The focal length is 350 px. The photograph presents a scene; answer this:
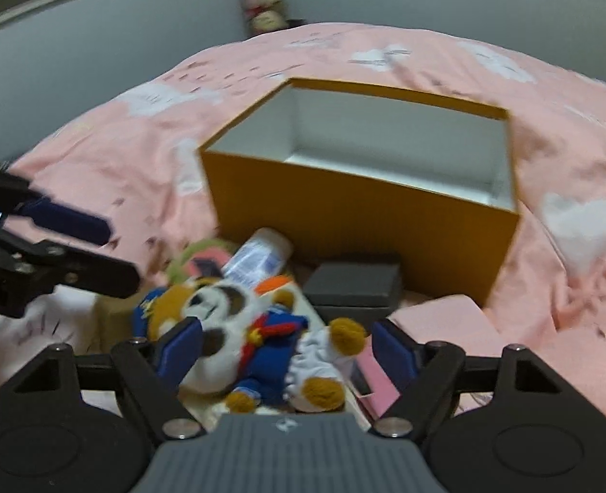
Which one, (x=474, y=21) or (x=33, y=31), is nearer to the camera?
(x=33, y=31)

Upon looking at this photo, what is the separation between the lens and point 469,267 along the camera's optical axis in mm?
286

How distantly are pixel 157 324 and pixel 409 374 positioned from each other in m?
0.149

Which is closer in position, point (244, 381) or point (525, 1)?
point (244, 381)

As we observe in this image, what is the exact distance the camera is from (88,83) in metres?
1.293

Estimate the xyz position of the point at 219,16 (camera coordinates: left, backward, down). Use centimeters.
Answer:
(49.7, -185.3, -140.1)

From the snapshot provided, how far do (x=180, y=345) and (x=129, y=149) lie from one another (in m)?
0.431

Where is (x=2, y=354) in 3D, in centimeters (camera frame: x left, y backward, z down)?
(20.2, -17.4, 7.6)

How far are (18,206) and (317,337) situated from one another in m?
0.179

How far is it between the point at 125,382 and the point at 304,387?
104 millimetres

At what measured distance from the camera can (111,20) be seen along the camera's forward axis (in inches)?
49.56

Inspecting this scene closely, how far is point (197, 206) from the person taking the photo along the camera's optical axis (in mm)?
434

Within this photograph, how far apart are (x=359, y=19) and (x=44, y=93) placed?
1.803 metres

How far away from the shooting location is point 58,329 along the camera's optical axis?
0.667ft

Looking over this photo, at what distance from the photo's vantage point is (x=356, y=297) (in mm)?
266

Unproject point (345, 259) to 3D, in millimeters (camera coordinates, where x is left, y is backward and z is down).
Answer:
(-38, -322, 12)

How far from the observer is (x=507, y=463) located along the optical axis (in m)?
0.045

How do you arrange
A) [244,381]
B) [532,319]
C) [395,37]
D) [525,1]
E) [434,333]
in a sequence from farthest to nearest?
[525,1] → [395,37] → [532,319] → [434,333] → [244,381]

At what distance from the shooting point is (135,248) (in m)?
0.289

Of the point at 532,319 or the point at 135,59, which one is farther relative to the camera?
the point at 135,59

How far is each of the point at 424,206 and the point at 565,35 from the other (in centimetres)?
208.6

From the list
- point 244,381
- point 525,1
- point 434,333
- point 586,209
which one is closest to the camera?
point 244,381

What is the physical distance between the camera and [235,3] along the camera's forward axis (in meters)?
1.919
